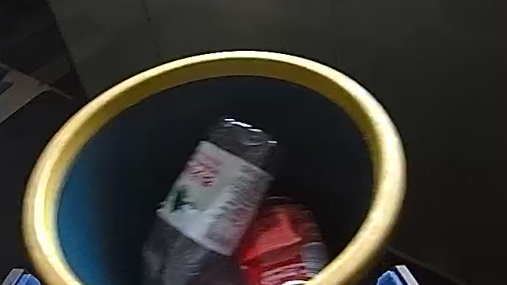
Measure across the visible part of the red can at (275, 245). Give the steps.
Physical size ~ 6.8 cm
Edge pixels: (234, 263), (318, 228)
Apparent size = sqrt((318 - 234)**2 + (263 - 228)**2) = 91 px
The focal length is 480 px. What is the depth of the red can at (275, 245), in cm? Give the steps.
Depth = focal length * physical size / apparent size = 480 * 6.8 / 91 = 35.9 cm
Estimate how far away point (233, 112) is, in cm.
38.2
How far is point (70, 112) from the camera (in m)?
1.512
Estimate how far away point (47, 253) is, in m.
0.263
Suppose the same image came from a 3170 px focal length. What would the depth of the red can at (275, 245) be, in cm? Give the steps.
Depth = focal length * physical size / apparent size = 3170 * 6.8 / 91 = 236.9 cm
